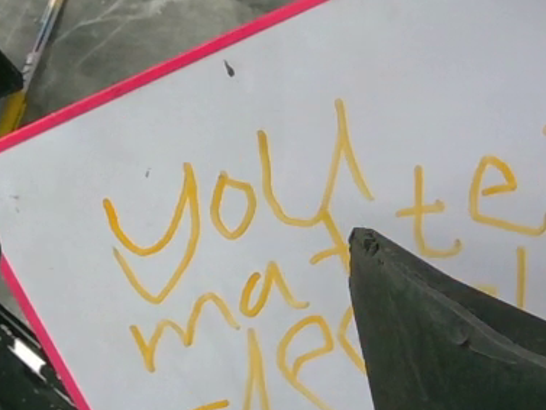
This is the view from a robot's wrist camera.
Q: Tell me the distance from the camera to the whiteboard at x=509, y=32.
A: 29.0 centimeters
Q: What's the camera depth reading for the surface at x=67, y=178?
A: 28.9 centimeters
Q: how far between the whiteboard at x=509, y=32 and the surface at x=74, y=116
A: 20.0 centimeters
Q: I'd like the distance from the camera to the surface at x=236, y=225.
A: 30.4 centimeters
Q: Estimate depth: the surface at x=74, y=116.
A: 28.1 centimeters
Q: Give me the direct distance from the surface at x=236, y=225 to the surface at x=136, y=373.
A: 9.4 centimeters
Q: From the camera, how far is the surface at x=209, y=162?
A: 29.4 centimeters
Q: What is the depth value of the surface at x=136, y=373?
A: 32.2 centimeters
